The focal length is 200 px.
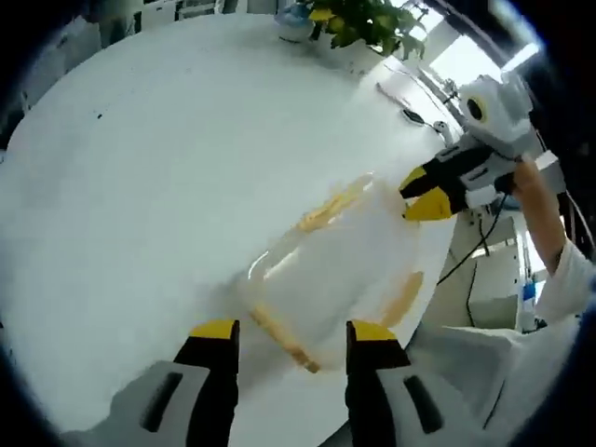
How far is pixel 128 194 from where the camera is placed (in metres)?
0.163

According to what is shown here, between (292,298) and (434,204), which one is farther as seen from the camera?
(292,298)

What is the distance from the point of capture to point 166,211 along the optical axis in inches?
6.88

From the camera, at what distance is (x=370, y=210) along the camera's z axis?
0.262m

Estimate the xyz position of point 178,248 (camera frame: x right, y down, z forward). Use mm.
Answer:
(-116, 18, 170)

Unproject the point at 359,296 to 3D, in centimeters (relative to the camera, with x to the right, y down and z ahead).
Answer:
(7.6, 7.9, 21.7)

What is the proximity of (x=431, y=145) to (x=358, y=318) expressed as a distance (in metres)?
0.543

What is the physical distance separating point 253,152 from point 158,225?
0.143 m

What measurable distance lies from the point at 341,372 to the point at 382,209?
228 mm

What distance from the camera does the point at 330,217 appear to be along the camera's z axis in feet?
0.774

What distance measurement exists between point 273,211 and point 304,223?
0.037 metres

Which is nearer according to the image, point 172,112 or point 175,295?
point 175,295

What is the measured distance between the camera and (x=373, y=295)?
223mm

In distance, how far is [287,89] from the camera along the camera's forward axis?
0.296 metres

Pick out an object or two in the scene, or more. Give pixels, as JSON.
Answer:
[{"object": "clear plastic food container", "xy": [340, 270]}, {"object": "potted plant", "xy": [358, 19]}]

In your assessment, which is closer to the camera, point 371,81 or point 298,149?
point 298,149

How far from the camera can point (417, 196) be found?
0.600 feet

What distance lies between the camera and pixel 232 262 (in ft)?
0.605
